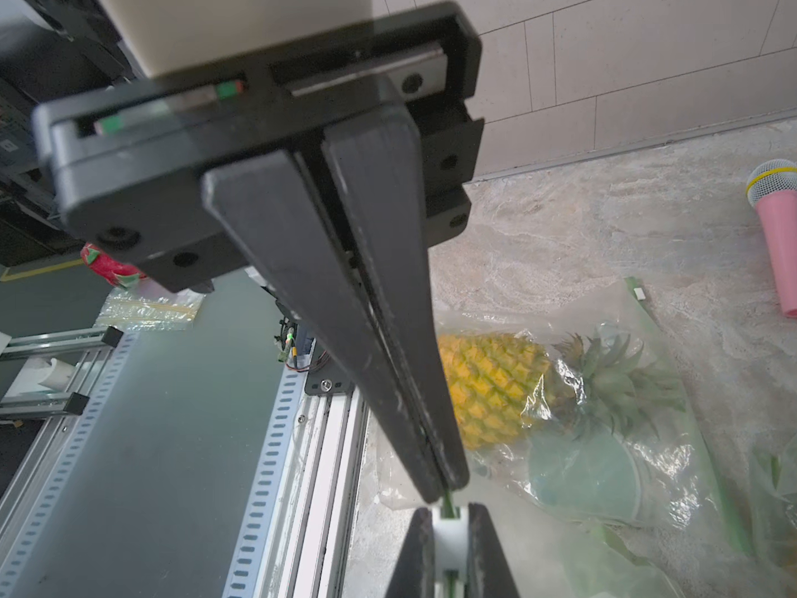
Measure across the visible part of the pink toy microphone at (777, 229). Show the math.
True span ≈ 16.6 cm
Endpoints: (774, 159), (781, 309)
Apparent span = √((781 − 774)² + (309 − 159)²) = 150 px
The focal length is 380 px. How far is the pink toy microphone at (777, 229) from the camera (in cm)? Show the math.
Depth = focal length × true span / apparent span = 380 × 16.6 / 150 = 42.1 cm
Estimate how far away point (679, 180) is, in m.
0.521
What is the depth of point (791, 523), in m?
0.244
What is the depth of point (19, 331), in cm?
82.2
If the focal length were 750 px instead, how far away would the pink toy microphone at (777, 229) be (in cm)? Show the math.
Depth = focal length × true span / apparent span = 750 × 16.6 / 150 = 83.0 cm
